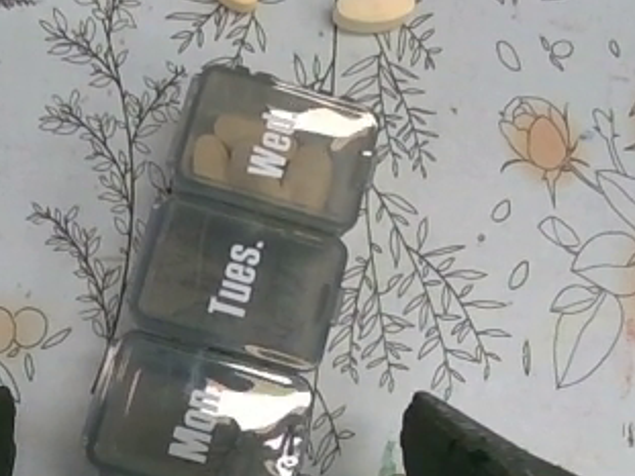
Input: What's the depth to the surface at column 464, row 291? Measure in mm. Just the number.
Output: 186
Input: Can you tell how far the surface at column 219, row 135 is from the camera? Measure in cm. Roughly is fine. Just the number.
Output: 16
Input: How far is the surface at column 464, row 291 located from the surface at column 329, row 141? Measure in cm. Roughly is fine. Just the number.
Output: 5
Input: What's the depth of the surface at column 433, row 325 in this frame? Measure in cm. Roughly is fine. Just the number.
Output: 18
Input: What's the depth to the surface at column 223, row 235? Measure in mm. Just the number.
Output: 155
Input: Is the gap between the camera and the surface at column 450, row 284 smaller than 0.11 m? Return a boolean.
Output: false
